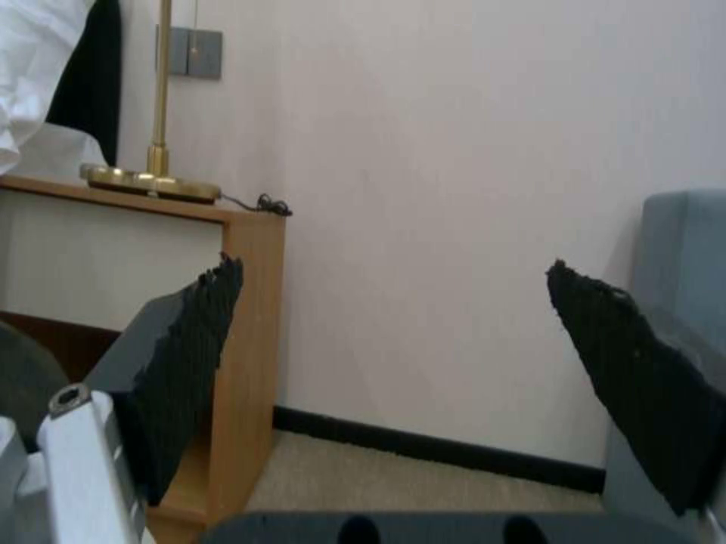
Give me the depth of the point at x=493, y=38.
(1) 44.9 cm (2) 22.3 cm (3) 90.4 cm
(3)

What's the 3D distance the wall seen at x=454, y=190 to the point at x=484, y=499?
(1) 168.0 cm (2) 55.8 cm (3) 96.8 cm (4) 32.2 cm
(2)

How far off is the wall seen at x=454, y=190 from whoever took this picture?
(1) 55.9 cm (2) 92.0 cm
(2)

